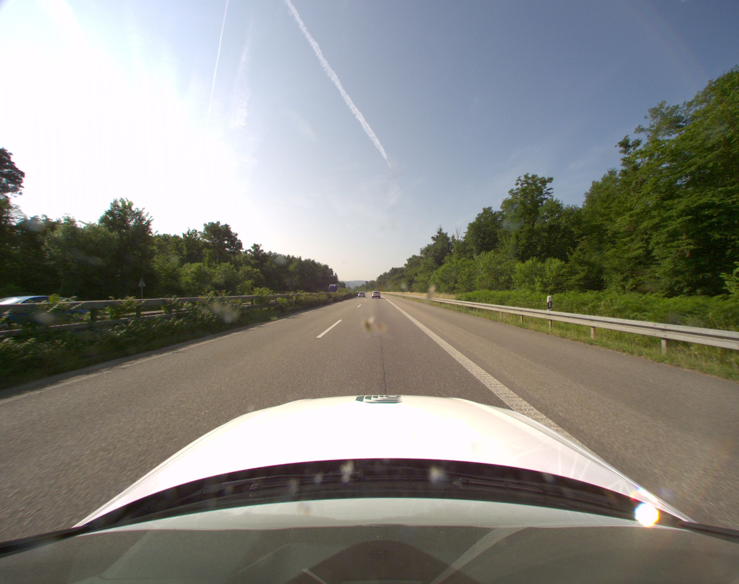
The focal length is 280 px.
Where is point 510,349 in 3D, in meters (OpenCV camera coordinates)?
(3.52, 1.51, 7.18)

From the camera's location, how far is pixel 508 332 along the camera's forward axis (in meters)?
10.1

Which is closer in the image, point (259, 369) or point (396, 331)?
point (259, 369)

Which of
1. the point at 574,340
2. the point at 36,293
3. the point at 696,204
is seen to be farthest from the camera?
the point at 36,293

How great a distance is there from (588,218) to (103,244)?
59975mm

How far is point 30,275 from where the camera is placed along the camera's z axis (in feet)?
94.5

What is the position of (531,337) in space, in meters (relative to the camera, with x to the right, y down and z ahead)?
(5.00, 1.49, 8.85)

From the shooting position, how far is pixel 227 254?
7405cm

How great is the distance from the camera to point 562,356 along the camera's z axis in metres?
6.30

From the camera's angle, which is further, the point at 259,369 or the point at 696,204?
the point at 696,204

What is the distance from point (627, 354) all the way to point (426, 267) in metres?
65.5

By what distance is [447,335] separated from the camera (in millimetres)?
9639

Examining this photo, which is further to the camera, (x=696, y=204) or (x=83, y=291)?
(x=83, y=291)

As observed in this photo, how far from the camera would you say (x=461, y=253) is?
6224 cm

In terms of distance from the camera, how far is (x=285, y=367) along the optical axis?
223 inches

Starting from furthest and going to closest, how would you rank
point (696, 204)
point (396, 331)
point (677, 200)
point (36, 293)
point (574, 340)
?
1. point (36, 293)
2. point (677, 200)
3. point (696, 204)
4. point (396, 331)
5. point (574, 340)

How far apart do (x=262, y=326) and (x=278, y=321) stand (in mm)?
1752

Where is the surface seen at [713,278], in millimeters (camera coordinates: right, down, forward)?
(21248, -746, 17329)

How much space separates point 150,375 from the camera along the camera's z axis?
16.8ft

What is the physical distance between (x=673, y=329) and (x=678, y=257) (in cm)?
2024

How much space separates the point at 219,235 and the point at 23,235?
1690 inches

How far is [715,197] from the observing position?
52.6 ft

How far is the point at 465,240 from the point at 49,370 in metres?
68.9
